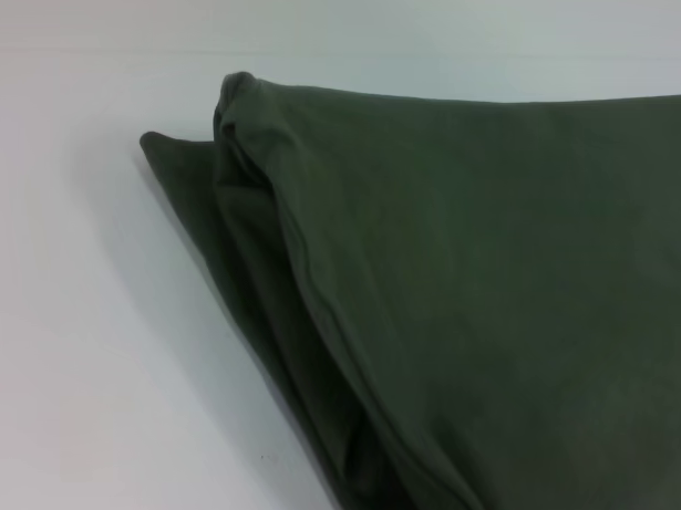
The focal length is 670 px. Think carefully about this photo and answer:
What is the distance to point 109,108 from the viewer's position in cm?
30.2

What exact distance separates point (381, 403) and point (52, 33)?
0.244m

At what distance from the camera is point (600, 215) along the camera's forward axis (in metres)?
0.355

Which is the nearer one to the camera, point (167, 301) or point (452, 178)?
point (167, 301)

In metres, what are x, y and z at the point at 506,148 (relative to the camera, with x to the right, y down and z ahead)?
(0.089, -0.057, 0.365)

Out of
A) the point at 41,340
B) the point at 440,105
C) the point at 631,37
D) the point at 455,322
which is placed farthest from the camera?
the point at 631,37

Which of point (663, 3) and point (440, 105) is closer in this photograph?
point (440, 105)

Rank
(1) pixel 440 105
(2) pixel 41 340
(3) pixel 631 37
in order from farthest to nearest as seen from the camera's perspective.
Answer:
1. (3) pixel 631 37
2. (1) pixel 440 105
3. (2) pixel 41 340

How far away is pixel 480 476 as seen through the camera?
0.223 metres

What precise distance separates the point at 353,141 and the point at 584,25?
13.67 inches

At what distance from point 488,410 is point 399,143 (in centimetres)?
14.2

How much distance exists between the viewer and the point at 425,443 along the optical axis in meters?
0.221

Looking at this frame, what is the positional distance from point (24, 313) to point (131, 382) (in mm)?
44

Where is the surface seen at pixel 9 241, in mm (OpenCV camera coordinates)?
(-115, -5, 236)

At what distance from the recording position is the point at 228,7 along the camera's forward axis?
40.5cm

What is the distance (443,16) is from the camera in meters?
0.495

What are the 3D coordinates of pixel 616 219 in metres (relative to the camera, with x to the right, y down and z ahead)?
(0.144, -0.019, 0.357)

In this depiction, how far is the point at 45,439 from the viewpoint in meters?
0.191

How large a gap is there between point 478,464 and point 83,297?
14.3 cm

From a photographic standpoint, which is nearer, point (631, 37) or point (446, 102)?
point (446, 102)

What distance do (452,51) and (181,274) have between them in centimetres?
28.6

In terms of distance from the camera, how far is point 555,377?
0.263m

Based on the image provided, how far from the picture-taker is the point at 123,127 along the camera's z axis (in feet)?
0.971
